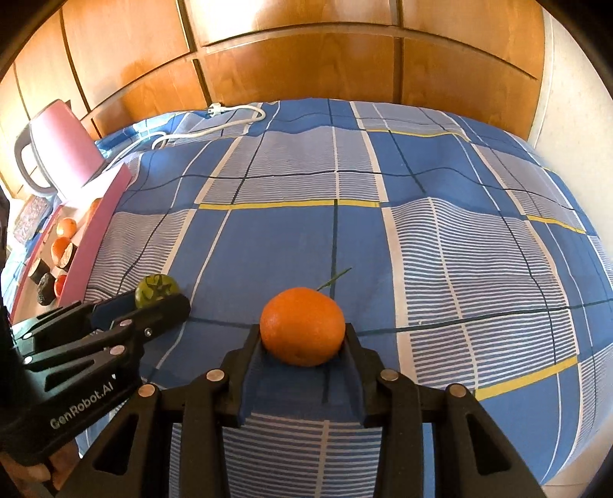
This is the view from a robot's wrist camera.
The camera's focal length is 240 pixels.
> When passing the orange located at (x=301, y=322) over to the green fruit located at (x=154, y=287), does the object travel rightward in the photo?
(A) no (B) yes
A
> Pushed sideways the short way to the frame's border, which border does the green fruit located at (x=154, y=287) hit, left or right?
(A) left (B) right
A
